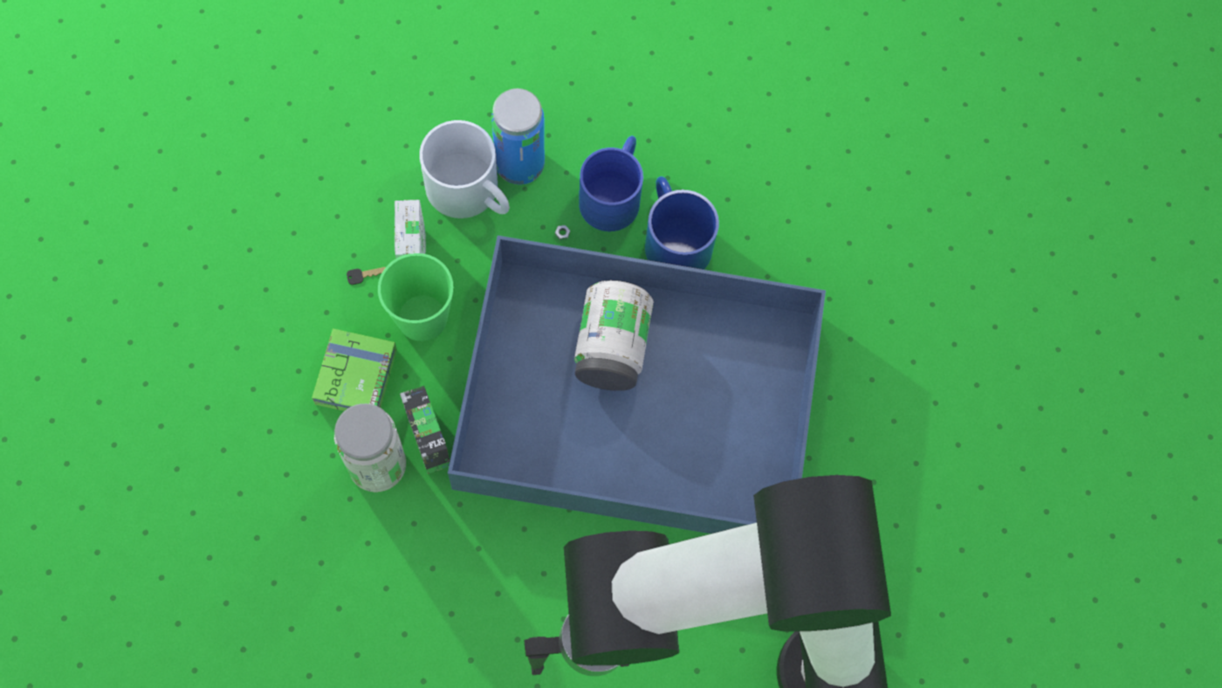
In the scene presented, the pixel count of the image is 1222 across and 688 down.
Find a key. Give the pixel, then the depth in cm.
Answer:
(360, 275), 191.4 cm

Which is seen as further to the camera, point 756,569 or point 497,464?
point 497,464

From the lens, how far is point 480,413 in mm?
1859

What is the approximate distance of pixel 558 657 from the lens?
1767 mm

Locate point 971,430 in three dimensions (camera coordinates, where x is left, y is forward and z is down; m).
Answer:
(-0.438, 1.876, 0.106)

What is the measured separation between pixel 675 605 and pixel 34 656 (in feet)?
2.995

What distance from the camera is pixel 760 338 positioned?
1.904 m

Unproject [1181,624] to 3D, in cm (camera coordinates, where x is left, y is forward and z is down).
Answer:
(-66.7, 180.5, 32.8)

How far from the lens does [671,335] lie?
1.901 meters

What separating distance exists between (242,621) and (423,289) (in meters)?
0.448

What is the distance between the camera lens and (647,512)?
1.778 m

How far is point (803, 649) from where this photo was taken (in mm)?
1661

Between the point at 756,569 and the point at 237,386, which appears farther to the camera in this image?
the point at 237,386

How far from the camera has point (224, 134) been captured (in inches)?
77.81

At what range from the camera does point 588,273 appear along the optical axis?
1915 mm

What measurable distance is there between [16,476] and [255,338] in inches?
12.56

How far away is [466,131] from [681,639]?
26.45 inches
